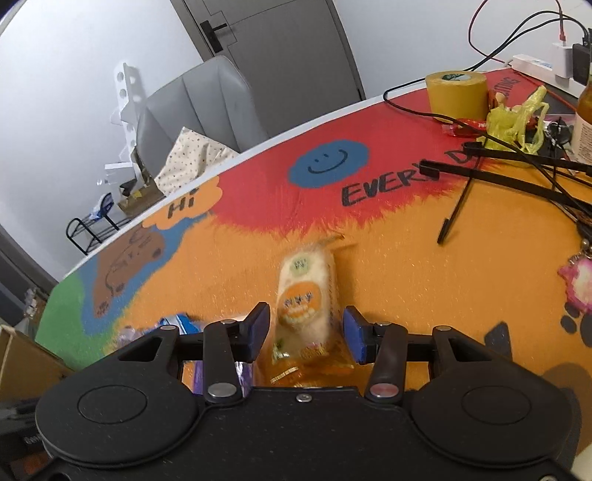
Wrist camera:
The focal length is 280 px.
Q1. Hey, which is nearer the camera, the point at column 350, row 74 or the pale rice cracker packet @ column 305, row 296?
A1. The pale rice cracker packet @ column 305, row 296.

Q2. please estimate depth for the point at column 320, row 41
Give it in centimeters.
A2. Roughly 141.5 centimeters.

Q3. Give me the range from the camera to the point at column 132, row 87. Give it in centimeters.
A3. Roughly 129.3 centimeters.

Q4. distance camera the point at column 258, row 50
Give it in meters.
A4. Roughly 1.390 meters.

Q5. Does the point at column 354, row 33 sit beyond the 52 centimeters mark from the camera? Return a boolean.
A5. True

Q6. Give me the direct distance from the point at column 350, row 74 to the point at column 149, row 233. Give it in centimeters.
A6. Roughly 176.4 centimeters.

